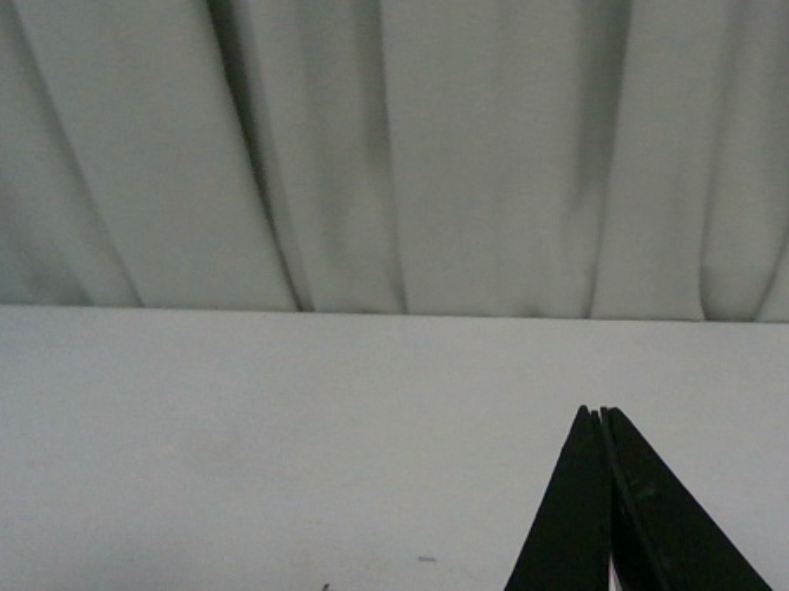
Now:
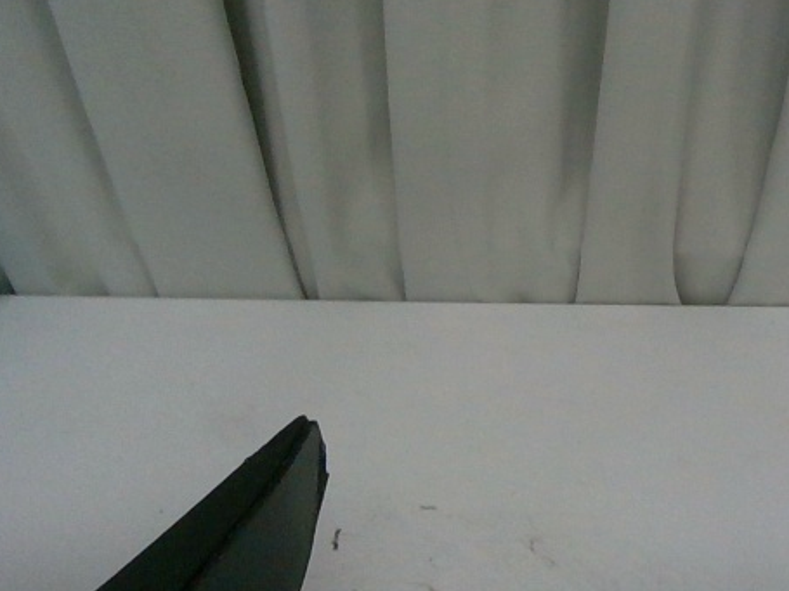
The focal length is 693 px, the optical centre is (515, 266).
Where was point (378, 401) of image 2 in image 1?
[375, 429]
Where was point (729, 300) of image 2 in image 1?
[758, 317]
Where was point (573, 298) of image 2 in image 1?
[588, 313]
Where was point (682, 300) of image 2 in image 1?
[707, 316]
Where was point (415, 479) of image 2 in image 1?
[413, 523]
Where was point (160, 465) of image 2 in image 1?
[134, 502]
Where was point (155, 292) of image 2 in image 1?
[138, 301]
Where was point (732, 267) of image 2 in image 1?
[763, 282]
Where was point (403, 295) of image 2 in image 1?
[404, 308]
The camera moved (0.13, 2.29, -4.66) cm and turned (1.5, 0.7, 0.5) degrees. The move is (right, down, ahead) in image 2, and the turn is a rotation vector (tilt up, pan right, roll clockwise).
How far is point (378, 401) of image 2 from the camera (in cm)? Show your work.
Same point in image 1: (375, 429)
Lens distortion: small
With the camera's turn undone = (375, 429) rotated by (-1.5, -0.7, -0.5) degrees = (367, 450)
Disparity in y = 450 - 401 = 49 px
Pixels from centre = 450 - 266 = 184 px
Depth = (focal length * move down - pixels from centre * move ahead) / disparity = (693 * 2.29 - 184 * (-4.66)) / 49 = (1586.97 - (-857.44)) / 49 = 2444.41 / 49 = 49.9 cm
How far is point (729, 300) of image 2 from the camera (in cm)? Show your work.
Same point in image 1: (758, 317)
Lens distortion: small
With the camera's turn undone = (758, 317) rotated by (-1.5, -0.7, -0.5) degrees = (750, 333)
Disparity in y = 333 - 300 = 33 px
Pixels from centre = 333 - 266 = 67 px
Depth = (focal length * move down - pixels from centre * move ahead) / disparity = (693 * 2.29 - 67 * (-4.66)) / 33 = (1586.97 - (-312.22)) / 33 = 1899.19 / 33 = 57.6 cm
